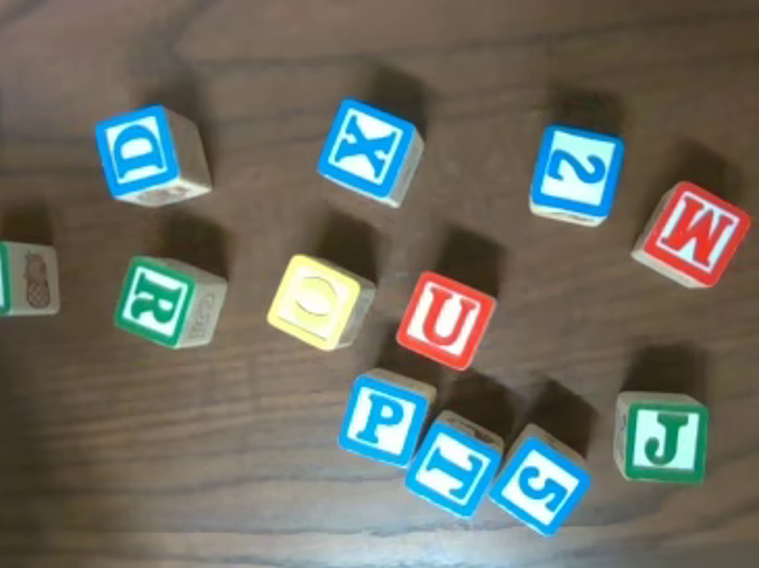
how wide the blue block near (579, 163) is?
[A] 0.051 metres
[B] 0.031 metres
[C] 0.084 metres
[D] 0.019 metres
B
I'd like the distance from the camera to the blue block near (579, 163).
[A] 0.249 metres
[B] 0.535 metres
A
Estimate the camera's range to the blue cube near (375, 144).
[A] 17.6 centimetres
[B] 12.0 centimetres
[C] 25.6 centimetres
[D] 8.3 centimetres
C
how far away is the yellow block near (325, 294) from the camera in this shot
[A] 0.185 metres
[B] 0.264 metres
B
